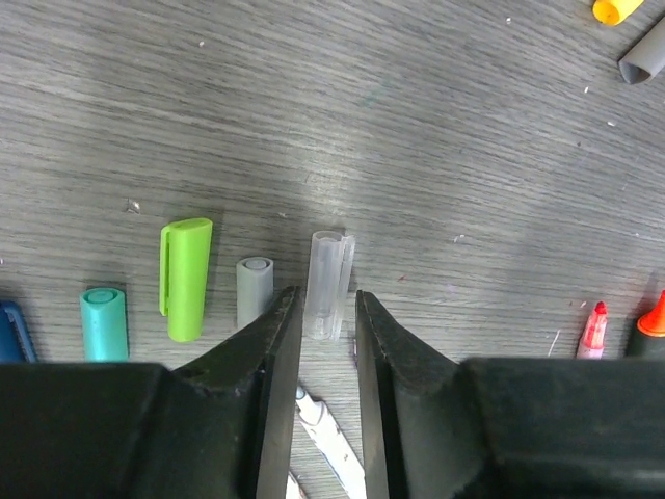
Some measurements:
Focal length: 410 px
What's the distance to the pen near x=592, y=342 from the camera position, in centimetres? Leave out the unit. 20.8
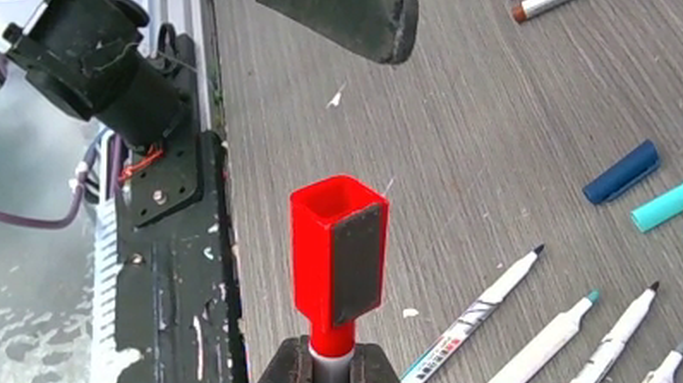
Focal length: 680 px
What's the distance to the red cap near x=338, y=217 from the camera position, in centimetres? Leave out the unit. 10.7
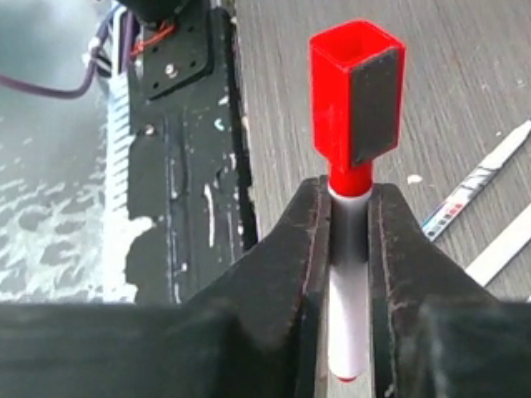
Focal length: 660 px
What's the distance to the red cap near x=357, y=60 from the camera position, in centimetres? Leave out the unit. 10.7
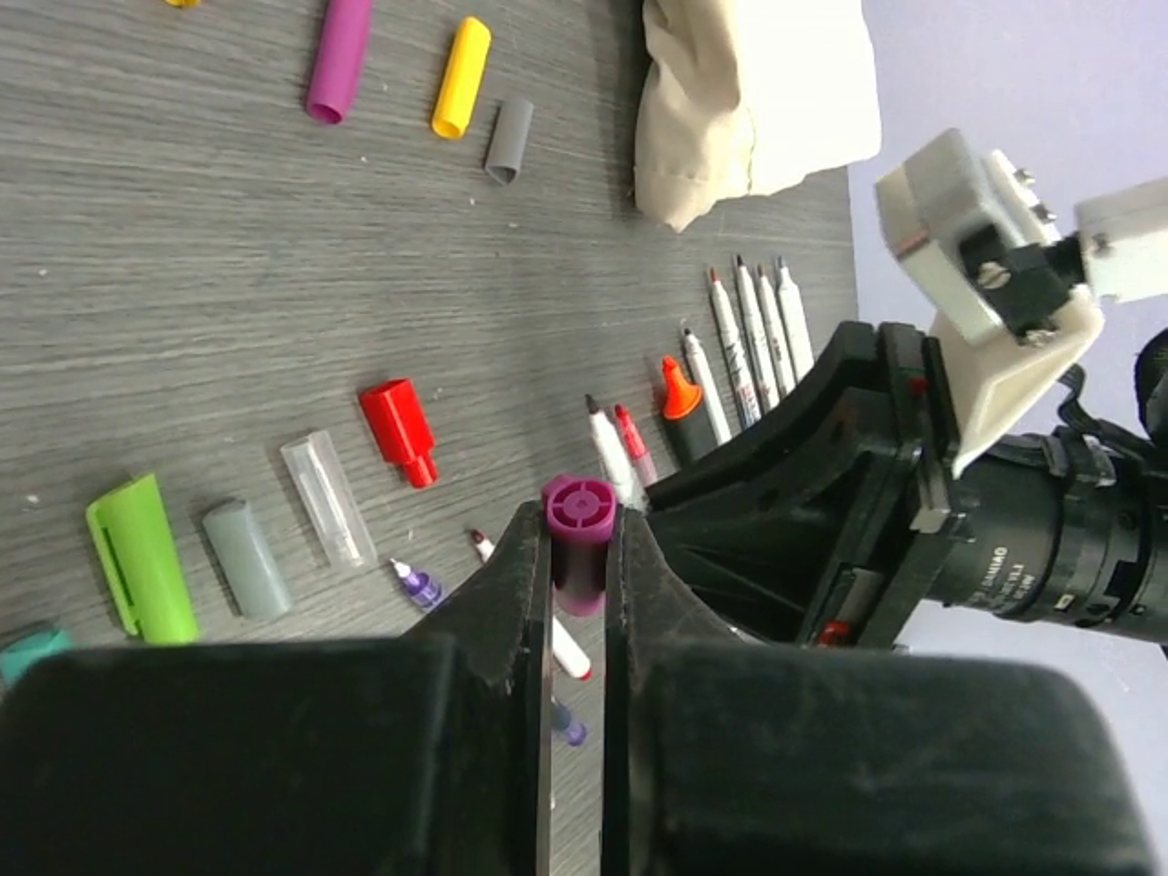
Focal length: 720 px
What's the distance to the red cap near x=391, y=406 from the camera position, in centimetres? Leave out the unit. 21.4
